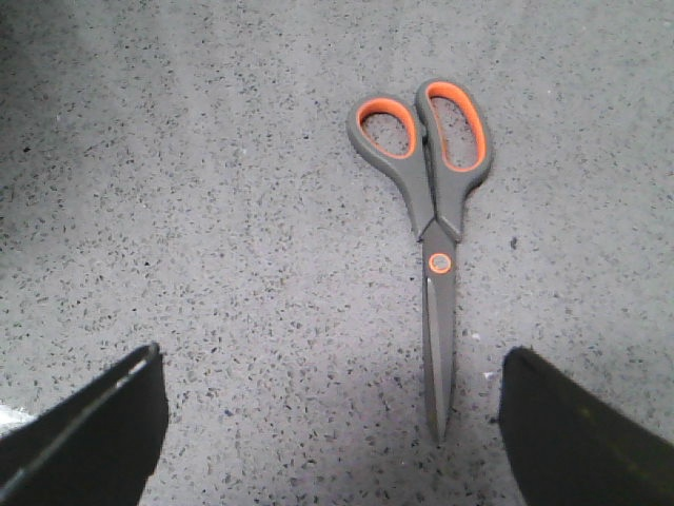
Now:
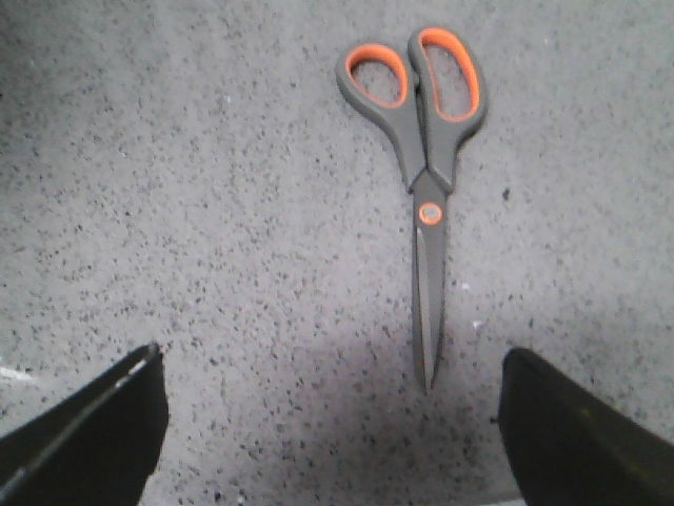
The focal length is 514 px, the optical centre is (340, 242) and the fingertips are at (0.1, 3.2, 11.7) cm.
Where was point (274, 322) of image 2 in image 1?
[287, 372]
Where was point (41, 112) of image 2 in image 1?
[66, 165]
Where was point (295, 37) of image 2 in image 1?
[307, 91]
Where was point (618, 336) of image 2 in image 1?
[629, 388]
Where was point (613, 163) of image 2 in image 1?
[618, 212]
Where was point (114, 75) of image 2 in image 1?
[136, 129]
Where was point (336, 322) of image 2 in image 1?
[349, 372]
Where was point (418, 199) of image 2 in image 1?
[428, 248]
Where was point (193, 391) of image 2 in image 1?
[208, 443]
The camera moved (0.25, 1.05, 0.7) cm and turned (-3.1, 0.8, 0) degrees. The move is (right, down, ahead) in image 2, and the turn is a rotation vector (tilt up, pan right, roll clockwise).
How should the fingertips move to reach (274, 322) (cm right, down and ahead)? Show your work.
Match in image 1: (287, 372)
Lens distortion: small
With the camera's turn undone = (287, 372) rotated by (3.1, -0.8, 0) degrees = (280, 343)
Parallax in y = 343 - 322 = 21 px
Pixels from centre = 343 - 242 = 101 px
Depth = (focal length · move down - pixels from centre · move ahead) / parallax = (514 · 1.05 - 101 · 0.7) / 21 = (539.7 - 70.7) / 21 = 469 / 21 = 22.3 cm
Right of the camera = (x - centre x) · depth / focal length = (274 - 340) · 22.3 / 514 = -2.9 cm
Down from the camera = (y - centre y) · depth / focal length = (322 - 242) · 22.3 / 514 = 3.5 cm
Offset = (right, down, depth) - fingertips = (-2.9, 3.5, 22.3) - (0.1, 3.2, 11.7) = (-3.0, 0.3, 10.6) cm
Is that point where the fingertips would close? no
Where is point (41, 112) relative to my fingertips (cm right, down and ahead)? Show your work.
Match in image 1: (66, 165)
Lens distortion: small
With the camera's turn undone = (66, 165) rotated by (3.1, -0.8, 0) degrees = (54, 136)
Parallax in y = 136 - 112 = 24 px
Pixels from centre = 136 - 242 = -106 px
Depth = (focal length · move down - pixels from centre · move ahead) / parallax = (514 · 1.05 - (-106) · 0.7) / 24 = (539.7 - (-74.2)) / 24 = 613.9 / 24 = 25.6 cm
Right of the camera ≈ -14.7 cm
Down from the camera ≈ -6.4 cm
Offset = (right, down, depth) - fingertips = (-14.7, -6.4, 25.6) - (0.1, 3.2, 11.7) = (-14.8, -9.6, 13.9) cm
Is that point where the fingertips would close? no
